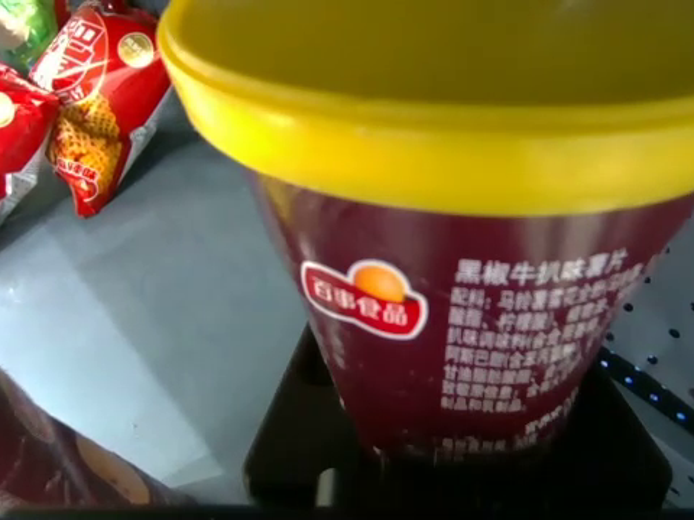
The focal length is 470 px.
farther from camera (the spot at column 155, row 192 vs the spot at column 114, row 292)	The spot at column 155, row 192.
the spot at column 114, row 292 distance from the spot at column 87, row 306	2.2 cm.
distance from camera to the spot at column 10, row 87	42.1 cm.
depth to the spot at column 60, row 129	44.8 cm.
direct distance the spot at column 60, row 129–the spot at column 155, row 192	9.5 cm.
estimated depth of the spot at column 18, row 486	14.5 cm.
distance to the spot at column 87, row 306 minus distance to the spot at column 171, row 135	-12.9 cm.
